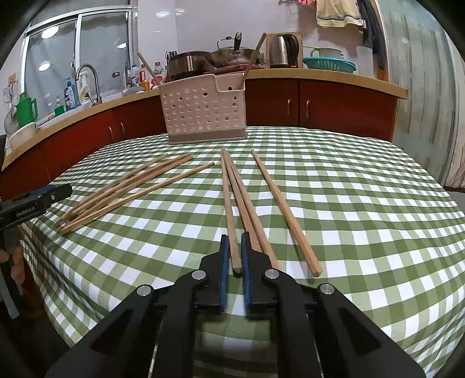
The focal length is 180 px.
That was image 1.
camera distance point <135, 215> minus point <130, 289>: 7.4 centimeters
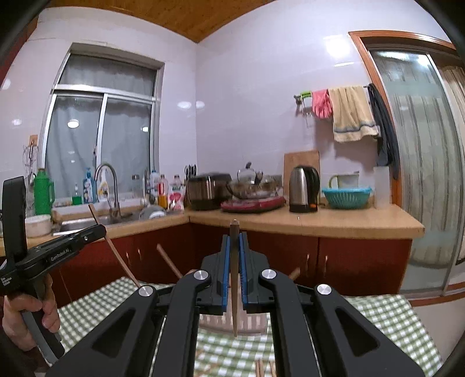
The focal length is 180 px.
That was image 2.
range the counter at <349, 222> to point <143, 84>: 212.5 centimeters
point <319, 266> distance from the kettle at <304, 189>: 37.7 centimeters
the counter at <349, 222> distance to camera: 55.9 centimeters
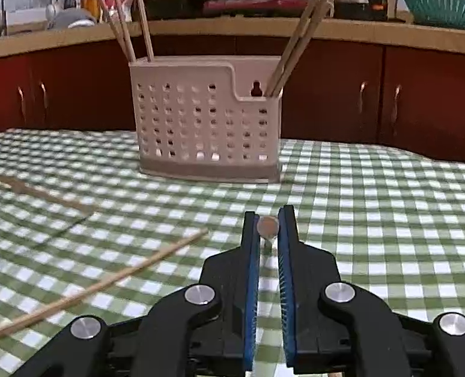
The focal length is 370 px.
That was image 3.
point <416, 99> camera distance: 63.1 centimeters
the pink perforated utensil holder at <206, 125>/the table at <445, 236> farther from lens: the pink perforated utensil holder
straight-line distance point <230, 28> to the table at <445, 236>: 69.5 centimeters
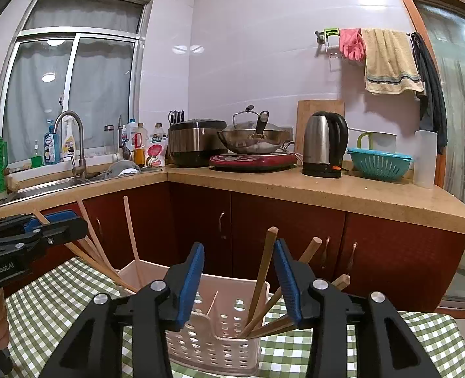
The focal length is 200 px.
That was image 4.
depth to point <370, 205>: 36.8 centimeters
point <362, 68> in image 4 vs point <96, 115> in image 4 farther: point <96, 115> in image 4
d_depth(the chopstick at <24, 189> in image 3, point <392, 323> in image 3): 36.9 centimeters
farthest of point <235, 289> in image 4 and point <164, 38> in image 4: point <164, 38> in image 4
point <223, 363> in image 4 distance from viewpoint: 18.4 centimeters
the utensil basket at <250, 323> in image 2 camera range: 31.6 centimeters
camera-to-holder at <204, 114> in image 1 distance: 33.6 centimeters
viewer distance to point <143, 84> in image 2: 147.2 centimeters
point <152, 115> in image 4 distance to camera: 132.2 centimeters
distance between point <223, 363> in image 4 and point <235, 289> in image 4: 11.0 centimeters
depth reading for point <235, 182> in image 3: 45.1 centimeters
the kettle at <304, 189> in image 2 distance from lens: 80.6 centimeters
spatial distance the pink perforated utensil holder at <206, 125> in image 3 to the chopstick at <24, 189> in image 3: 26.1 centimeters
